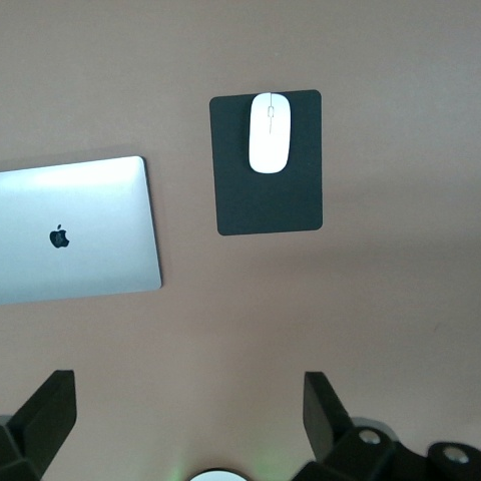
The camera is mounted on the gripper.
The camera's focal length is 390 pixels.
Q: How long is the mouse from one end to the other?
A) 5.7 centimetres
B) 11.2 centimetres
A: B
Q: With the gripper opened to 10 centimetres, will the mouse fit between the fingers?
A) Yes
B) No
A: A
